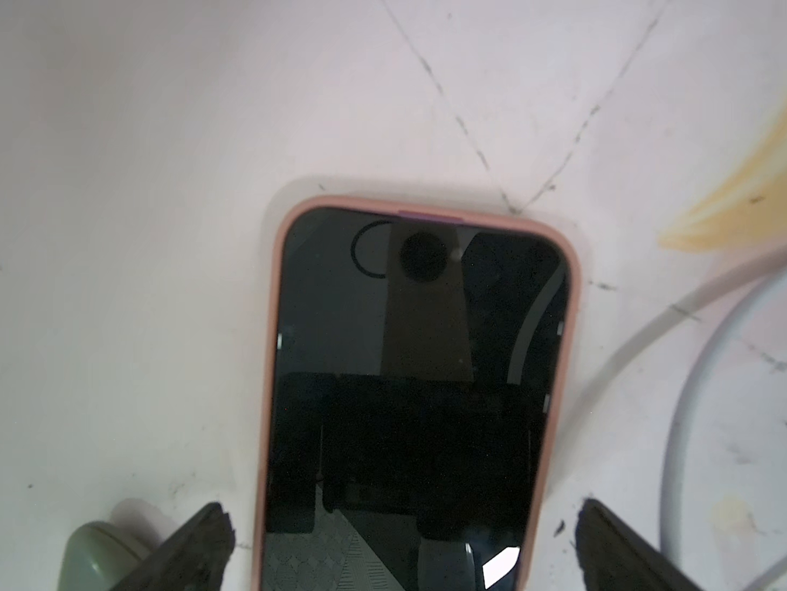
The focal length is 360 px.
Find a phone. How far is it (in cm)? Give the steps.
Position in the image: (425, 304)
Endpoints: (262, 418), (552, 439)
Apparent size = √((552 - 262)² + (439 - 418)²) = 291 px
Real size ≈ 7.9 cm
Depth = focal length × real size / apparent size = 360 × 7.9 / 291 = 9.8 cm
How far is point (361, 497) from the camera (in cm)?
10.1
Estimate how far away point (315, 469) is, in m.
0.100
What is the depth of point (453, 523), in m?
0.101
